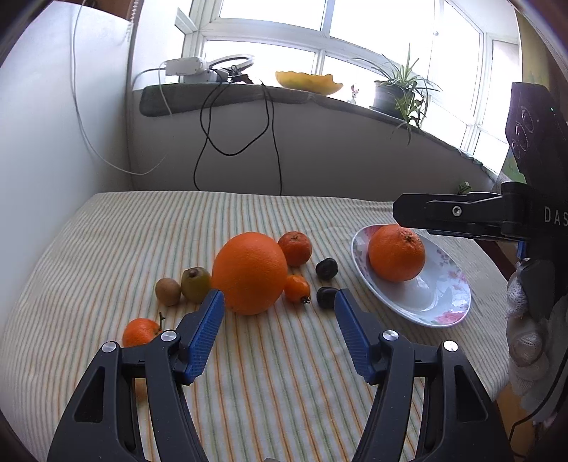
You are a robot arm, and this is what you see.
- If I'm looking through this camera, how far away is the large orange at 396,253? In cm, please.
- 21 cm, roughly.
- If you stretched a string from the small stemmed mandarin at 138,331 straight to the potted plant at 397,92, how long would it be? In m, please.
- 0.73 m or so.
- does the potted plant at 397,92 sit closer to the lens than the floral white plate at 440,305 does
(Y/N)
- N
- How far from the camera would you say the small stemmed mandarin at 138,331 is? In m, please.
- Roughly 0.12 m.
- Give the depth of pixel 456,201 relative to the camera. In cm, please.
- Somewhere near 8 cm.
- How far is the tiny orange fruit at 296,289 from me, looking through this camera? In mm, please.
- That's 199 mm.
